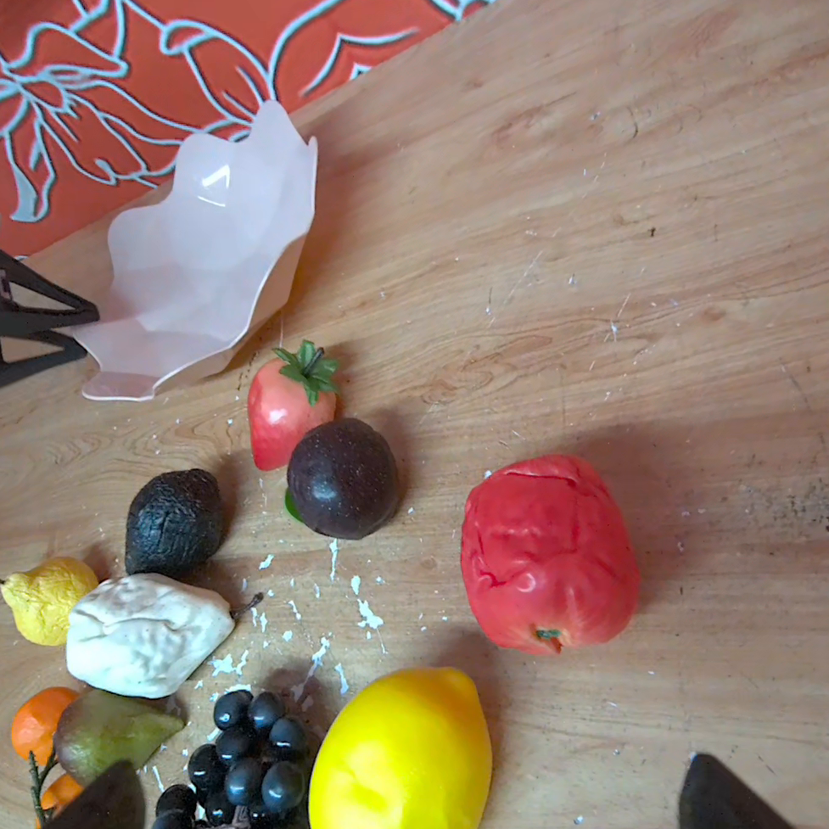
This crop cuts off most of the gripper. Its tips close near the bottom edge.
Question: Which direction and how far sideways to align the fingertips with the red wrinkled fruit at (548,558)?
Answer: Right by 4.6 centimetres.

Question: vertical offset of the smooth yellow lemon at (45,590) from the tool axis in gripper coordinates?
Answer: Down by 16.5 centimetres.

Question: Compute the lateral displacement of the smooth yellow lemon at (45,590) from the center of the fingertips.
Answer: Left by 26.2 centimetres.

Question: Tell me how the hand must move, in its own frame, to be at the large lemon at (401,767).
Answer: Left by 0.6 centimetres, down by 10.2 centimetres, forward by 8.1 centimetres.

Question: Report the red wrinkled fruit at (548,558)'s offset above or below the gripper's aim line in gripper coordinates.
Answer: Down by 3.1 centimetres.

